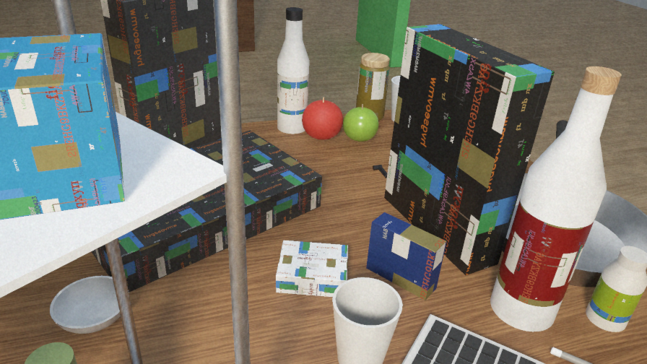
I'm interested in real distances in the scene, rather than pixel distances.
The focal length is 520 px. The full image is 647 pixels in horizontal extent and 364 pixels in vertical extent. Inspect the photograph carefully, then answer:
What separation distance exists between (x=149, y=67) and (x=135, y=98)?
0.052m

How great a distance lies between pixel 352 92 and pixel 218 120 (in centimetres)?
197.4

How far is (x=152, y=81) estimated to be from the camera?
0.791 meters

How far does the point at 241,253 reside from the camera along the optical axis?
0.317m

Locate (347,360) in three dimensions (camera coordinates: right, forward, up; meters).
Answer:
(0.025, 0.526, -0.182)

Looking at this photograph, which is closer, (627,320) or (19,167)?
(19,167)

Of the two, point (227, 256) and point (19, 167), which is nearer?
point (19, 167)

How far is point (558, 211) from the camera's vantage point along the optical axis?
516mm

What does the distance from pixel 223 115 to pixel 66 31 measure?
0.512 feet

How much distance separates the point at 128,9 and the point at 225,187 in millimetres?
534

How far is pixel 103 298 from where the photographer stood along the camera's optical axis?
60.4 centimetres

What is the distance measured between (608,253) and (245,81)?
2424mm

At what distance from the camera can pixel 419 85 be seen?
68.6 centimetres

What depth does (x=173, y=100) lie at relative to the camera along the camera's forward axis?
2.746 feet

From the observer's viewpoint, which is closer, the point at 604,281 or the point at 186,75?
the point at 604,281

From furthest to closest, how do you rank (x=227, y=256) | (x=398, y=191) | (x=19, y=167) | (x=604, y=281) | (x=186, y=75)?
1. (x=186, y=75)
2. (x=398, y=191)
3. (x=227, y=256)
4. (x=604, y=281)
5. (x=19, y=167)

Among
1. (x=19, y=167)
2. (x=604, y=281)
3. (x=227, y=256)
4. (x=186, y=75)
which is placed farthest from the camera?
(x=186, y=75)

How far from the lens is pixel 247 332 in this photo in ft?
1.165

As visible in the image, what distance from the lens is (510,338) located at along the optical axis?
590mm

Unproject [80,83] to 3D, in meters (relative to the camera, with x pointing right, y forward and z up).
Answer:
(-0.105, 0.223, 0.043)

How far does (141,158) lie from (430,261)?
0.399 meters

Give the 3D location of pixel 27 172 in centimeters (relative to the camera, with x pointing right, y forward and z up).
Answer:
(-13.5, 23.5, 0.4)

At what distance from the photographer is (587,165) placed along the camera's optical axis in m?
0.499
